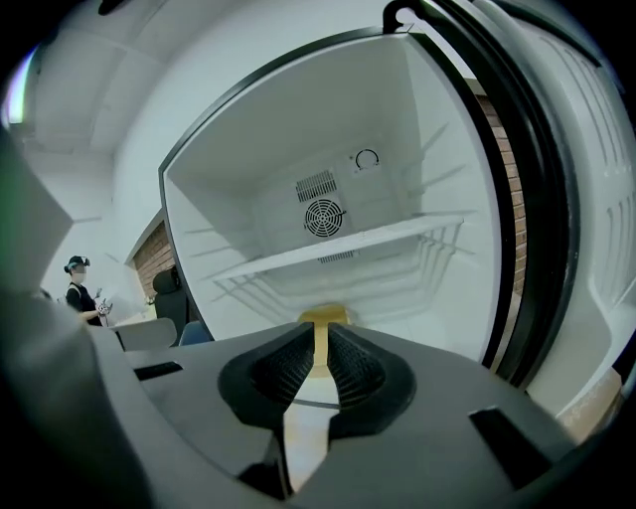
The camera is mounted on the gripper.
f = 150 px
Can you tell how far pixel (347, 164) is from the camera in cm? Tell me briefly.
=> Roughly 29.1 cm.
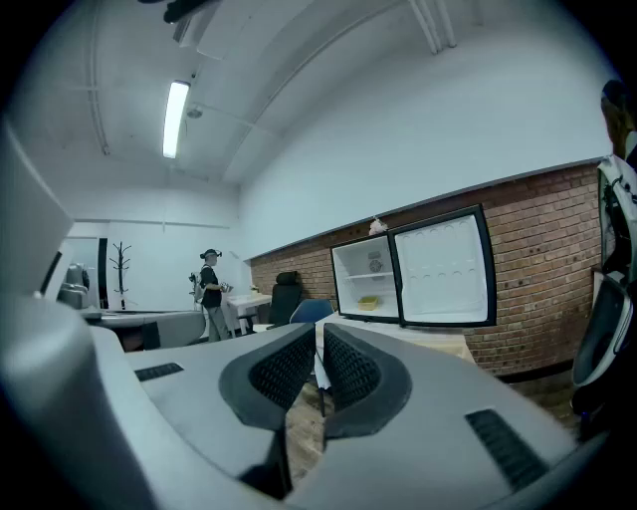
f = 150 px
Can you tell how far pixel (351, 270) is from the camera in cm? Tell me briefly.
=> Roughly 111.2 cm.
